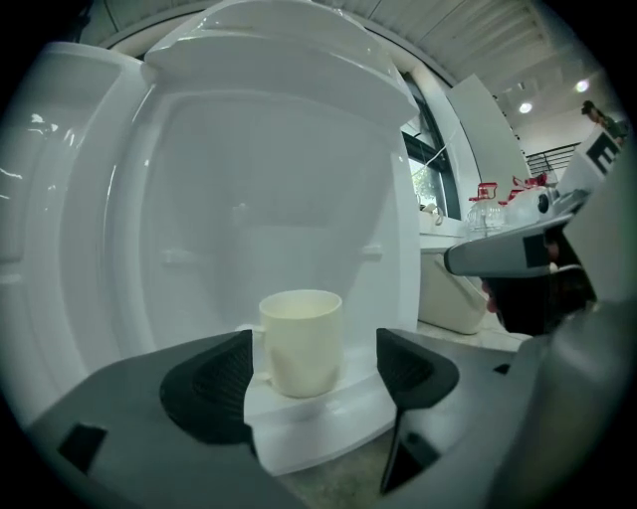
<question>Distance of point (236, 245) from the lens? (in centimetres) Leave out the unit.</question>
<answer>24.1</answer>
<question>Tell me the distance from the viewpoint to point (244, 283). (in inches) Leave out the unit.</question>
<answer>9.8</answer>
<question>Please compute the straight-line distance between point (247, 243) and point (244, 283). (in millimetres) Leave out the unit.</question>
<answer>72</answer>
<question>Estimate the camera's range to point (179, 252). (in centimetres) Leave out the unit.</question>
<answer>19.7</answer>
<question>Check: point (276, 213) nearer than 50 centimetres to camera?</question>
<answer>Yes</answer>
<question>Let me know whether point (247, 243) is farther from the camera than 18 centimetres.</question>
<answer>Yes</answer>
